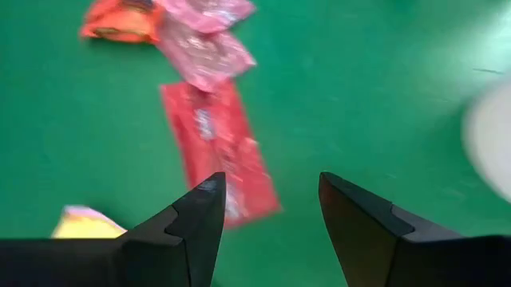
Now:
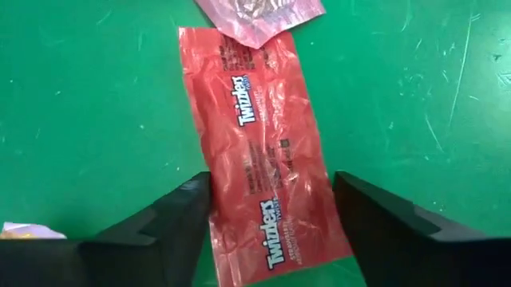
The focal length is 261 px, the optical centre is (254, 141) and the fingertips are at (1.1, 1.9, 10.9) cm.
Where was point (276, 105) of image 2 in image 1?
[225, 124]
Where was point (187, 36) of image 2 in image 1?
[166, 89]
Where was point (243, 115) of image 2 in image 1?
[205, 133]
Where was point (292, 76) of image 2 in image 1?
[235, 106]
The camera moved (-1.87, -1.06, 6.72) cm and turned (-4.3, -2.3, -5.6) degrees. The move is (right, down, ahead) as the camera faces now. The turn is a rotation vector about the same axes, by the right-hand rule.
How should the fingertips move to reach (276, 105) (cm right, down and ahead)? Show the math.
Match in image 1: (225, 124)
Lens distortion: small
Without the rotation = (225, 124) rotated by (4.3, 2.3, 5.6) degrees = (238, 102)
Disparity in x = 238 - 276 = -38 px
Pixels from centre = 238 - 254 = -16 px
Depth = (focal length × move right - pixels from centre × move ahead) / disparity = (261 × (-1.87) - (-16) × 6.72) / (-38) = (-488.07 - (-107.52)) / (-38) = -380.55 / (-38) = 10.0 cm
Right of the camera = (x - centre x) × depth / focal length = (276 - 254) × 10.0 / 261 = 0.8 cm
Down from the camera = (y - centre y) × depth / focal length = (105 - 141) × 10.0 / 261 = -1.4 cm
Offset = (right, down, depth) - fingertips = (0.8, -1.4, 10.0) - (1.1, 1.9, 10.9) = (-0.3, -3.3, -0.9) cm
Would the fingertips close on that exact spot? no
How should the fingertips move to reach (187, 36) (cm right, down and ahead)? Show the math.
Match in image 1: (166, 89)
Lens distortion: small
Without the rotation = (166, 89) rotated by (4.3, 2.3, 5.6) degrees = (182, 61)
Disparity in y = 61 - 36 = 25 px
Pixels from centre = 61 - 141 = -80 px
Depth = (focal length × move down - pixels from centre × move ahead) / disparity = (261 × (-1.06) - (-80) × 6.72) / 25 = (-276.66 - (-537.6)) / 25 = 260.94 / 25 = 10.4 cm
Right of the camera = (x - centre x) × depth / focal length = (187 - 254) × 10.4 / 261 = -2.7 cm
Down from the camera = (y - centre y) × depth / focal length = (36 - 141) × 10.4 / 261 = -4.2 cm
Offset = (right, down, depth) - fingertips = (-2.7, -4.2, 10.4) - (1.1, 1.9, 10.9) = (-3.8, -6.1, -0.5) cm
Would the fingertips close on that exact spot? no
